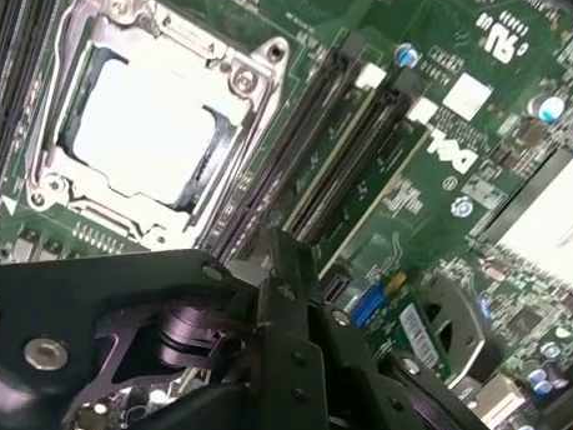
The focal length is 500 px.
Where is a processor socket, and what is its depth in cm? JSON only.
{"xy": [164, 110], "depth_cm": 17.4}
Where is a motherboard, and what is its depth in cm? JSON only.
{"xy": [448, 139], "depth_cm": 18.3}
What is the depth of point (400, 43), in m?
0.167
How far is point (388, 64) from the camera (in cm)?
16.9
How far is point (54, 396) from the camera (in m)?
0.068
